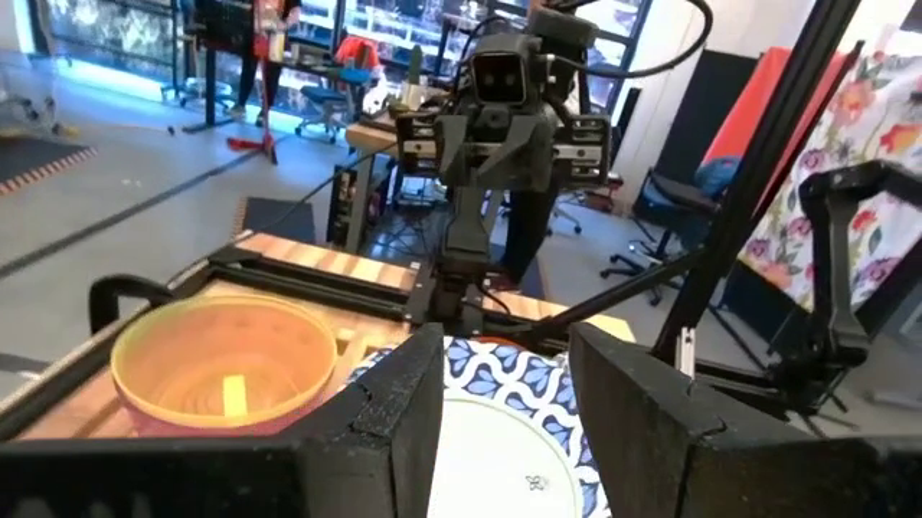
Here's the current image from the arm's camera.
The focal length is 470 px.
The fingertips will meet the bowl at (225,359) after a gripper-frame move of seven inches to the left, five inches down and seven inches forward.
